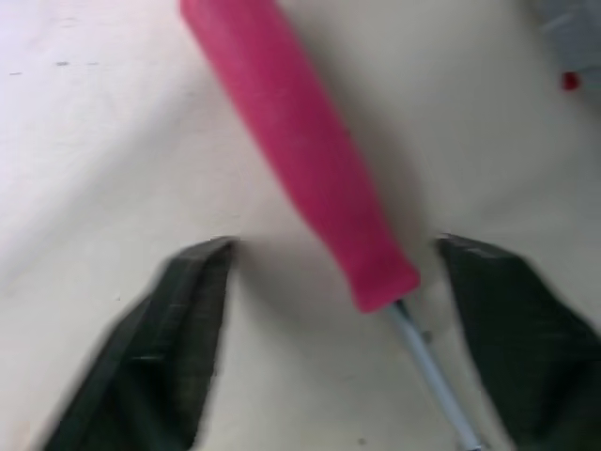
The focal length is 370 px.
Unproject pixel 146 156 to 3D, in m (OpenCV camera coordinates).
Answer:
(-0.040, -0.017, 0.095)

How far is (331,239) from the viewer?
87mm

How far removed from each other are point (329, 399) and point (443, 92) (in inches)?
3.49

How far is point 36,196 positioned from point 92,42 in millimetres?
43

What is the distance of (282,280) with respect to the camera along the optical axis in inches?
3.93

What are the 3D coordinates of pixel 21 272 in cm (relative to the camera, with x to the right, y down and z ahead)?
(-7.9, 1.4, 10.3)

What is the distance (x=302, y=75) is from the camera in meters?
0.079

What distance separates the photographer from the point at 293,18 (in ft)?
0.291

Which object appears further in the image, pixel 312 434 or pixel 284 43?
pixel 312 434

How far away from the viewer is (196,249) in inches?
3.57

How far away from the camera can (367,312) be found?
92 millimetres

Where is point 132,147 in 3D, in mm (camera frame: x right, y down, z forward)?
(-43, -20, 94)

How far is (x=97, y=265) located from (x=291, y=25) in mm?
81

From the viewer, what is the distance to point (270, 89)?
77 millimetres

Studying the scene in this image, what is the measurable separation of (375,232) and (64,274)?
0.282 ft

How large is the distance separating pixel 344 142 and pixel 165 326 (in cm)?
5.3

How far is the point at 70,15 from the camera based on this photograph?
0.089 meters

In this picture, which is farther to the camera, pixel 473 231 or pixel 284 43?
pixel 473 231

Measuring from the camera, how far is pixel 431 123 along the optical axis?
0.307 feet

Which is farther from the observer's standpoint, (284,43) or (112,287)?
(112,287)

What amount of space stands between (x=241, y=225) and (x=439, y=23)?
7.0 cm
